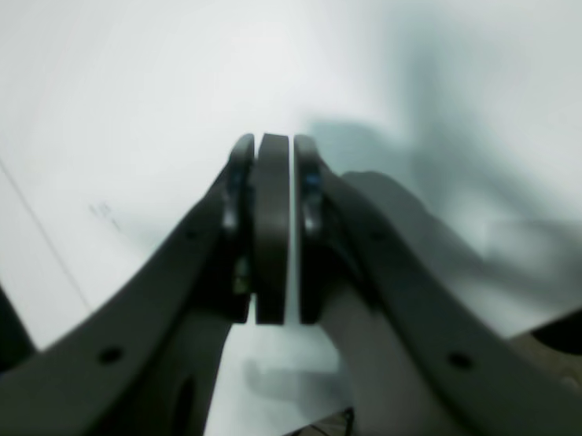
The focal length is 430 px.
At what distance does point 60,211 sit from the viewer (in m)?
0.198

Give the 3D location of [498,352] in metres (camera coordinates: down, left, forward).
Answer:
(0.019, -0.029, 0.061)

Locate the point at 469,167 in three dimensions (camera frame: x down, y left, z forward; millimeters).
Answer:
(-18, -63, 153)

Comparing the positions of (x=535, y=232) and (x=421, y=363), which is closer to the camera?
(x=421, y=363)

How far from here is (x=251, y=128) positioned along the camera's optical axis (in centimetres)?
16.9

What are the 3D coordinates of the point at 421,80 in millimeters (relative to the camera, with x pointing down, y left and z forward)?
(-49, -46, 152)

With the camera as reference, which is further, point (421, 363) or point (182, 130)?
point (182, 130)

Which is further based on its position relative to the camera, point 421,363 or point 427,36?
point 427,36

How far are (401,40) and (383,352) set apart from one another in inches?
4.73

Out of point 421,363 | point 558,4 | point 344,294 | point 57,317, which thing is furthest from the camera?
point 57,317

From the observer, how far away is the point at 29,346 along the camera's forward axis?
216 millimetres

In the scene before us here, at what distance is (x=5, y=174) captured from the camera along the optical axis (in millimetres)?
202

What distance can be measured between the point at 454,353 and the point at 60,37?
0.198 metres

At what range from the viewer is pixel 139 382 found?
0.179ft

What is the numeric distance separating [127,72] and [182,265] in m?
0.133

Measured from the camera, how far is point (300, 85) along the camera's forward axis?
0.532 ft

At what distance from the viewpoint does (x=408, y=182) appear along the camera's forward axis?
0.522 ft

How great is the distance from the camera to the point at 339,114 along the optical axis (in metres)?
0.161

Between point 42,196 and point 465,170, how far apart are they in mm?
184

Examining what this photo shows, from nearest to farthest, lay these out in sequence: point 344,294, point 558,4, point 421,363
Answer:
point 421,363, point 344,294, point 558,4

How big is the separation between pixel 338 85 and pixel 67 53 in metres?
0.119

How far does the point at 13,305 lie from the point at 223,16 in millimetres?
174

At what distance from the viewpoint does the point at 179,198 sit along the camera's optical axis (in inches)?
7.16
